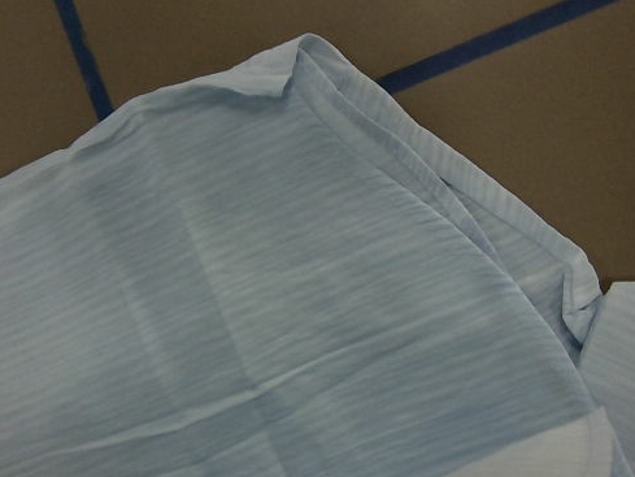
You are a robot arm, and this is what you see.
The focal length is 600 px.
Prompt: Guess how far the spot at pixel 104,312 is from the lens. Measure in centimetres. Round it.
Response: 31 cm

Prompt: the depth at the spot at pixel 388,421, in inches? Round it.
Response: 11 in

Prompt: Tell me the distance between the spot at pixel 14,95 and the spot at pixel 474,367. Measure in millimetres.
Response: 271 mm

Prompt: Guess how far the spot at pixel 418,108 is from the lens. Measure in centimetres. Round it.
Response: 28 cm

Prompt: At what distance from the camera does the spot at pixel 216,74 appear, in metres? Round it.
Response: 0.30 m

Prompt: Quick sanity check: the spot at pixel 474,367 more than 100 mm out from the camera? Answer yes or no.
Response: Yes

